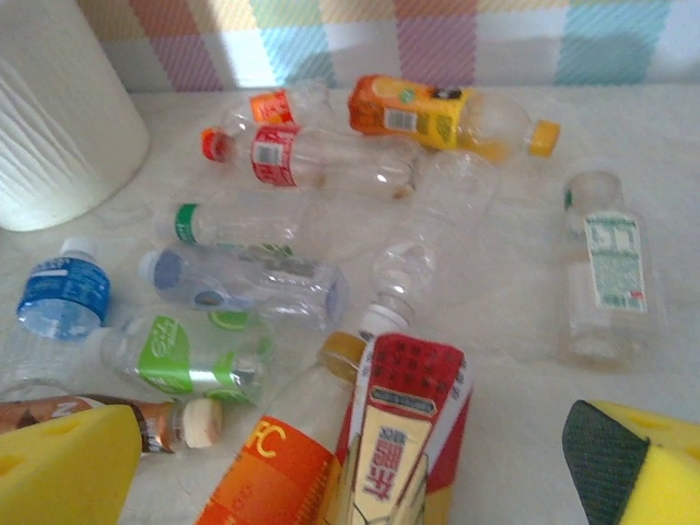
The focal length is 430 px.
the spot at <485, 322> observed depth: 32.2 cm.
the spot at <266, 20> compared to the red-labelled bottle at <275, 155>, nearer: The red-labelled bottle at <275, 155>.
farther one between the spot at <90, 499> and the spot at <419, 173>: The spot at <419, 173>.
